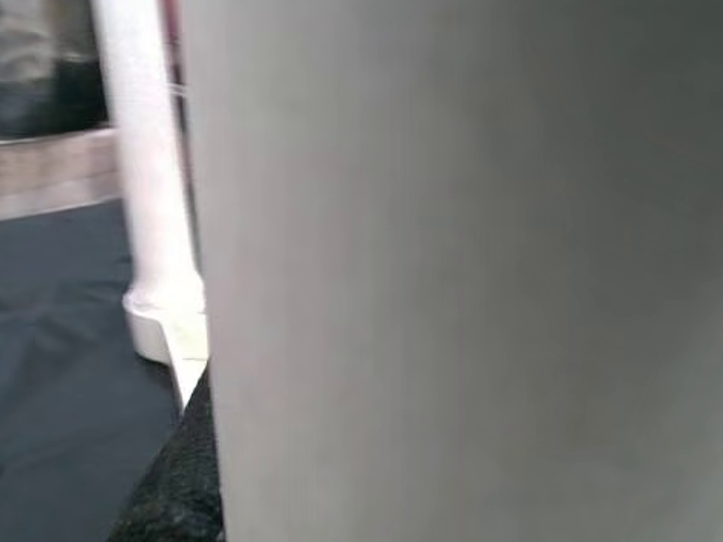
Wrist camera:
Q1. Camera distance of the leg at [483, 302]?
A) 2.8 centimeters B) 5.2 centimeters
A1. B

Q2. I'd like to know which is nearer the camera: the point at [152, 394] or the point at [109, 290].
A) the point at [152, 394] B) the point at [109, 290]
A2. A

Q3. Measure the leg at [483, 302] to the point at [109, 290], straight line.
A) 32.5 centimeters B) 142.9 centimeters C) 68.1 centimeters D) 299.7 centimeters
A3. A

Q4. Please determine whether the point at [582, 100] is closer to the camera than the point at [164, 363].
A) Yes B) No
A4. A

